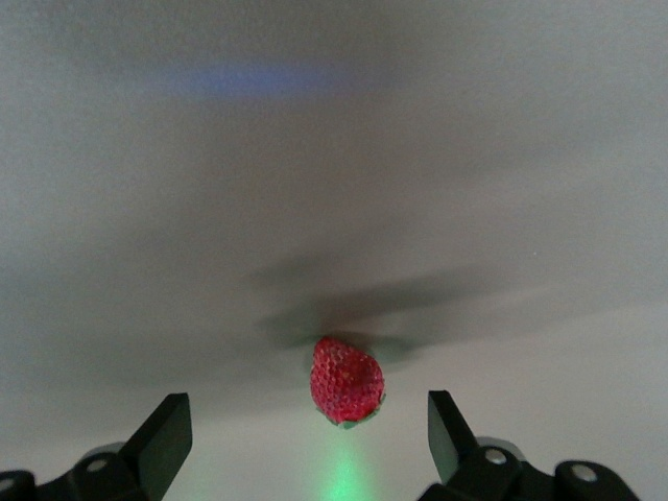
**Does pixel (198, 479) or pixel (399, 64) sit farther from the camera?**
pixel (198, 479)

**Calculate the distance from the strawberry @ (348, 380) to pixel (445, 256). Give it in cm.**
about 6.1 cm

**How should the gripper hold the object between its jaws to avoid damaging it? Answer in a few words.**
Gently, with a light squeeze

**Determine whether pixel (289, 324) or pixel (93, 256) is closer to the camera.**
pixel (93, 256)

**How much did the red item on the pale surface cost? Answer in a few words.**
Can't tell from the photo

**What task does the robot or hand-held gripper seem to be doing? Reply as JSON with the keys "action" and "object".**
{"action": "reaching to grasp", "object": "strawberry"}

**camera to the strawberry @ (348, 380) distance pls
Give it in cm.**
about 15.7 cm

